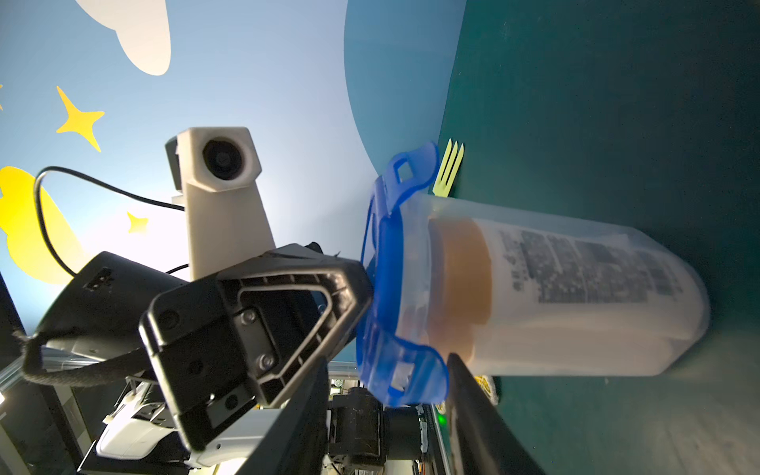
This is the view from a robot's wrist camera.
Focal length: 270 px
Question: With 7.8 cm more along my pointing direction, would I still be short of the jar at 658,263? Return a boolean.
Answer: False

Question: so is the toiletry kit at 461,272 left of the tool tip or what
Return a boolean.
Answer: False

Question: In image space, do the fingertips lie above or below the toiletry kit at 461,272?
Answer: Below.

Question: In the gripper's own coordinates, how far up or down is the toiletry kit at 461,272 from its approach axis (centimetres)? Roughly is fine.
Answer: 3 cm up.

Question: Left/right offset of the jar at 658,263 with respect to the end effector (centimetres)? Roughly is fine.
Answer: 12 cm right.

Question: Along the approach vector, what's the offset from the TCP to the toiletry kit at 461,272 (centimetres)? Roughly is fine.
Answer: Approx. 2 cm.

